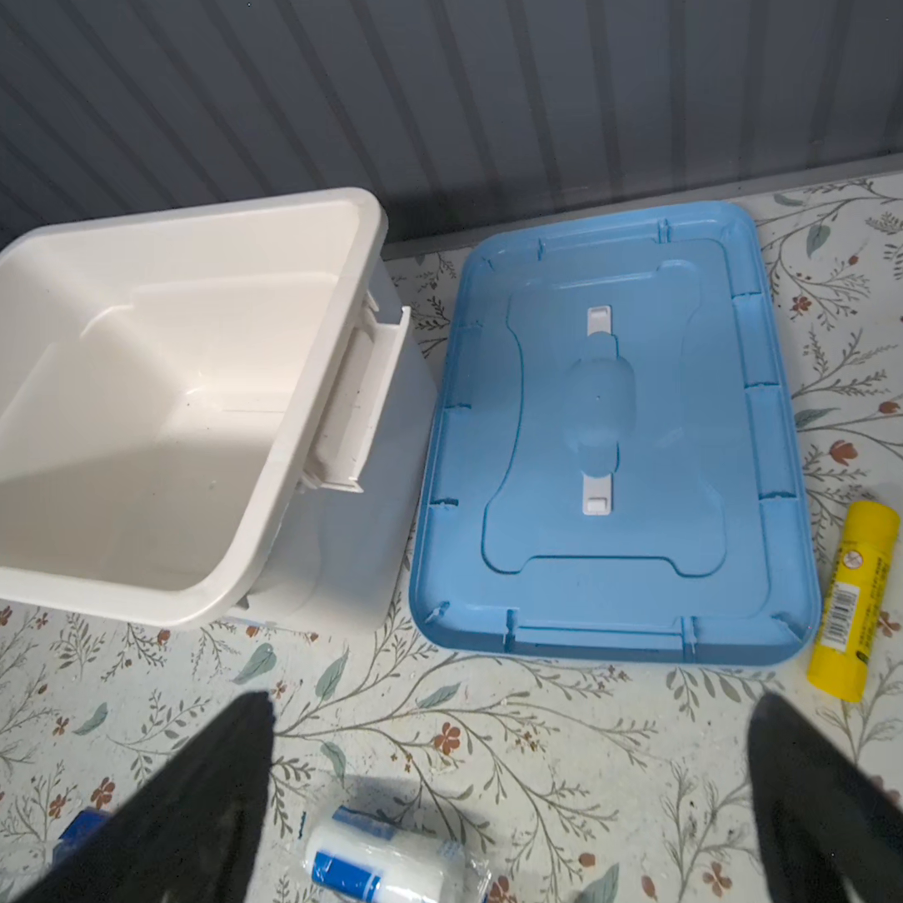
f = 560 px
### If someone blew on the blue lid from the side facing away from the middle of the photo, which way would it drift in the image, right or left?
(1) left
(2) right
1

### If one sentence says the blue lid is not left of centre and another says the blue lid is not right of centre, which sentence is wrong, the second or the first?
(1) the first
(2) the second
2

